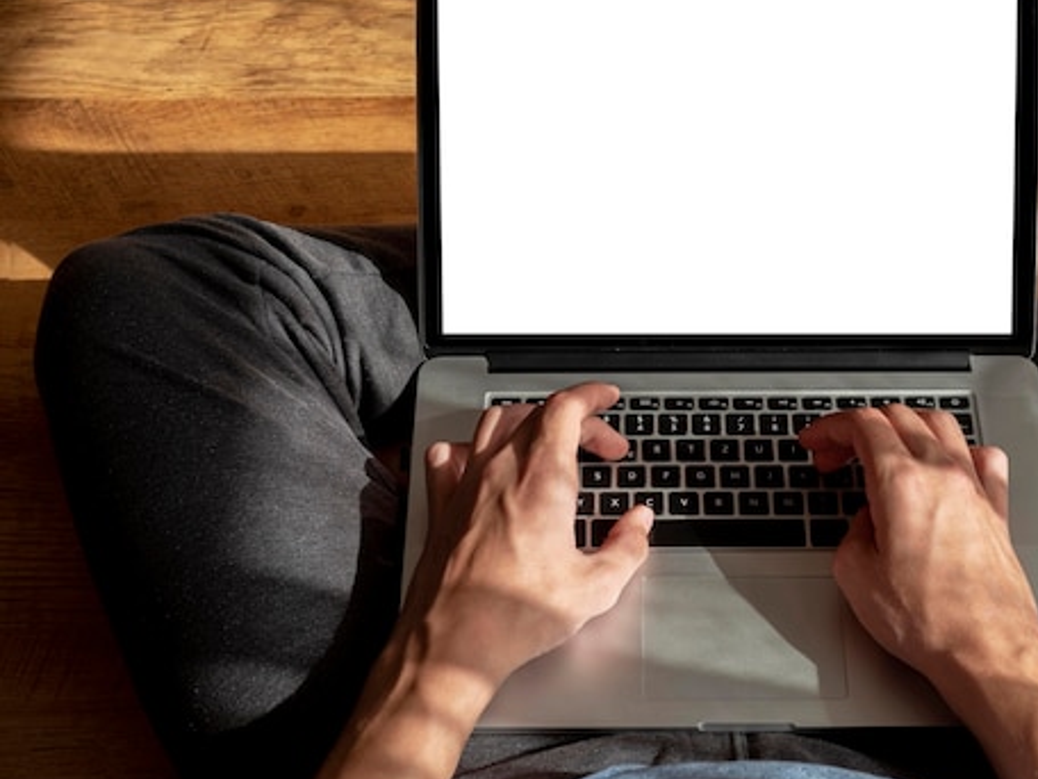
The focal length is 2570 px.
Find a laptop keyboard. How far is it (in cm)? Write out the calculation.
Position in the image: (731, 470)
Endpoints: (581, 479), (977, 438)
Size in the image = √((977 - 581)² + (479 - 438)²) = 398 px
Real size ≈ 22.4 cm
Distance = focal length · real size / size in the image = 2570 · 22.4 / 398 = 144.6 cm
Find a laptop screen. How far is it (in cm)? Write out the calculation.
Position in the image: (727, 144)
Endpoints: (422, 149), (1036, 144)
Size in the image = √((1036 - 422)² + (149 - 144)²) = 614 px
Real size ≈ 35.0 cm
Distance = focal length · real size / size in the image = 2570 · 35.0 / 614 = 146.5 cm
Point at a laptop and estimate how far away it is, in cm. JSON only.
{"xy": [734, 285], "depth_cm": 147.4}
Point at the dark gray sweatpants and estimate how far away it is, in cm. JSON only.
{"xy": [310, 518], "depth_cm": 142.7}
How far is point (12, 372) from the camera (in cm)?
172.7
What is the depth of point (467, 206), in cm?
145.5
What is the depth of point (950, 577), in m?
1.355
